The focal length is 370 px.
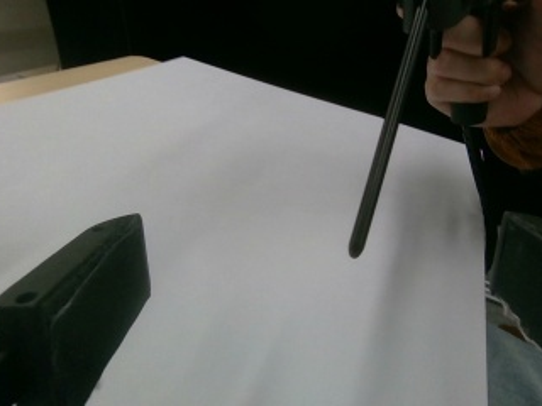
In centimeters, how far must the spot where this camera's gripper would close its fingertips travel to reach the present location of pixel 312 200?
22.5

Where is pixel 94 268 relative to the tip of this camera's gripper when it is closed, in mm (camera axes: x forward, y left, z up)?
(-46, 46, -4)

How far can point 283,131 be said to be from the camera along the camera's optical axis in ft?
1.472

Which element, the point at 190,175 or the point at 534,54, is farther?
the point at 190,175

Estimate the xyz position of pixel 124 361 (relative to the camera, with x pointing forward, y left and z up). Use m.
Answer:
(0.190, 0.075, -0.081)

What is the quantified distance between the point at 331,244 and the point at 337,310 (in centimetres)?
6.5

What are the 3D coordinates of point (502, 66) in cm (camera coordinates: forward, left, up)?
(22.1, -14.3, 8.5)

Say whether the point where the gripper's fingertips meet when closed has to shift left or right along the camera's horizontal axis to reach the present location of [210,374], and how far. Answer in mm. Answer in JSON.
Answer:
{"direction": "left", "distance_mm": 45}

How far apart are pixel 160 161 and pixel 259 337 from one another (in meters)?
0.207

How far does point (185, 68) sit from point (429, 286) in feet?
1.597

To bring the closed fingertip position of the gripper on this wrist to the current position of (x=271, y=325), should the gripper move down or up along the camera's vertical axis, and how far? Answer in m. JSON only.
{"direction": "down", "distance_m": 0.067}

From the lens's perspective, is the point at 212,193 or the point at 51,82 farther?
the point at 51,82

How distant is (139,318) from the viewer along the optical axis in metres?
0.212

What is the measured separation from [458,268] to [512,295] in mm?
234

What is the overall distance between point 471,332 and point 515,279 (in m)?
0.193

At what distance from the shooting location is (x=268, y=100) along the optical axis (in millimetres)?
525

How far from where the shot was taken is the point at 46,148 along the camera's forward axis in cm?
34.0

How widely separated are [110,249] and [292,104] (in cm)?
48.1

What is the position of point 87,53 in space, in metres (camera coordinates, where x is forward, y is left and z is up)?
(1.277, 0.631, 0.516)

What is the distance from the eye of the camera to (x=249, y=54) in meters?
1.098

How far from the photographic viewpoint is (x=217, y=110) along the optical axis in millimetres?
469

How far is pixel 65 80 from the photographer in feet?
1.710

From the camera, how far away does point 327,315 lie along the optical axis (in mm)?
234

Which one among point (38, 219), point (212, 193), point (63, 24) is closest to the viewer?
point (38, 219)

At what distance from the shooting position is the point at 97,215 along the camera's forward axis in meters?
0.277

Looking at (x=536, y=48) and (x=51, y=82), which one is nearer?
(x=536, y=48)

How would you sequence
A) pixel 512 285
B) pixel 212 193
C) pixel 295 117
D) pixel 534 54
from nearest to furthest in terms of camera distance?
pixel 512 285
pixel 534 54
pixel 212 193
pixel 295 117
